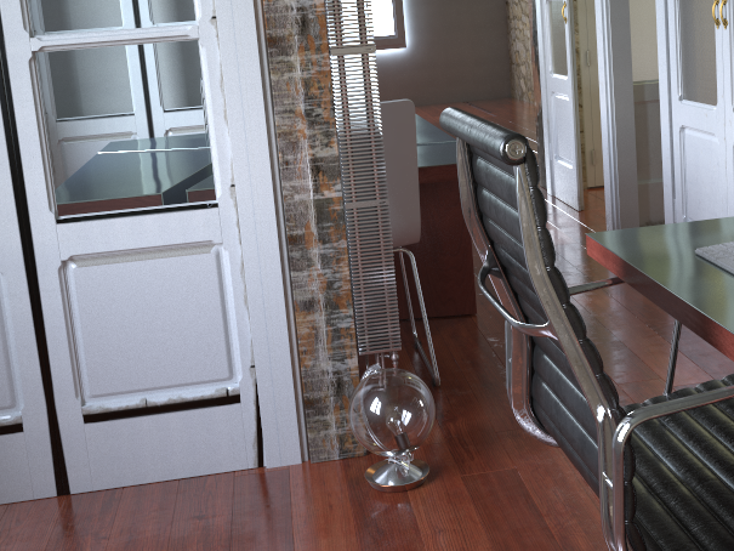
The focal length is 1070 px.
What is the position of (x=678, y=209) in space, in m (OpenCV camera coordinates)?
(1.27, -0.27, 4.31)

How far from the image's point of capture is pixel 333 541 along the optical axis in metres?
2.53

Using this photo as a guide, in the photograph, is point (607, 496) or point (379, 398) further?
point (379, 398)

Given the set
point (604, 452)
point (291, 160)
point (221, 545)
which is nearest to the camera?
point (604, 452)

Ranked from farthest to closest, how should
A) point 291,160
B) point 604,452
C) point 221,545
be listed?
point 291,160 > point 221,545 > point 604,452

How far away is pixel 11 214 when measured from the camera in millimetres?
2743

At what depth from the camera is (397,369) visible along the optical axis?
2735mm

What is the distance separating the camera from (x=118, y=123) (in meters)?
2.73

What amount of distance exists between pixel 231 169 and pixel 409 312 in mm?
1251

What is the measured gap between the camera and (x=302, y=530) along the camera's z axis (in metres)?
2.59

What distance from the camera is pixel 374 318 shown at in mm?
2859

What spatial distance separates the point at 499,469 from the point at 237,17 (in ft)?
4.35

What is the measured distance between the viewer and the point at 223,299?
2.86 m

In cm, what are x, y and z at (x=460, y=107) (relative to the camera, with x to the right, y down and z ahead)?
(104, -187, 1182)

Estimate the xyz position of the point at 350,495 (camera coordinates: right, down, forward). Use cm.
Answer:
(-4, 55, 274)

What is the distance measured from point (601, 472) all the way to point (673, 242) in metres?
0.63

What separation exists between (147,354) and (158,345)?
4cm

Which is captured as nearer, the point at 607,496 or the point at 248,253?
the point at 607,496

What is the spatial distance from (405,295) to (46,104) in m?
1.54

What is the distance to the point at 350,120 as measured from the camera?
272cm

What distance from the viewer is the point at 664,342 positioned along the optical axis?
3597 millimetres

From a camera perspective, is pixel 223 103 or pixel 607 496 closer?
pixel 607 496

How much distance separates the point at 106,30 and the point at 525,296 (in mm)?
1467
